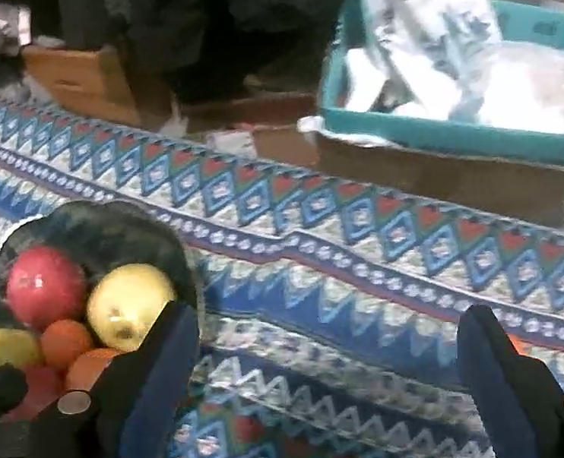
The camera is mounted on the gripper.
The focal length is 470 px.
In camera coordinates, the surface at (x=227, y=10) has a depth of 65.7 cm.
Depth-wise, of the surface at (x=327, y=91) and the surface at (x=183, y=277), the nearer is the surface at (x=183, y=277).
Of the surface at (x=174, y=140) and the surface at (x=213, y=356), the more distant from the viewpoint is the surface at (x=174, y=140).
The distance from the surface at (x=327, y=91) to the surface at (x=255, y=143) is 27.0 cm.
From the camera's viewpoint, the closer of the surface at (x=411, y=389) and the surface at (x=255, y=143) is the surface at (x=411, y=389).
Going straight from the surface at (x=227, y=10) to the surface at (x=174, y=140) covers 30.8 cm.
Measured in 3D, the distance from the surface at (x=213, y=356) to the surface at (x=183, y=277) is 6.2 cm.
